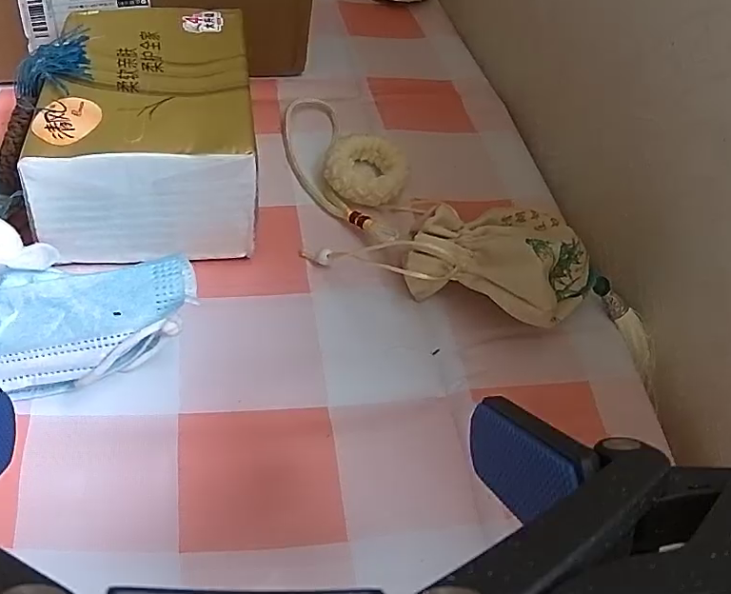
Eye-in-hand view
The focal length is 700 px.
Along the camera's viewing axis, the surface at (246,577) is 216 mm out.
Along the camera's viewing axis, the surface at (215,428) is 251 mm out.
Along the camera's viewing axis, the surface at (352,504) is 239 mm out.
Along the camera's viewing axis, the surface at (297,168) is 352 mm out.
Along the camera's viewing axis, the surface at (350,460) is 251 mm out.
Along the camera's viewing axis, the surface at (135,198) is 270 mm out.
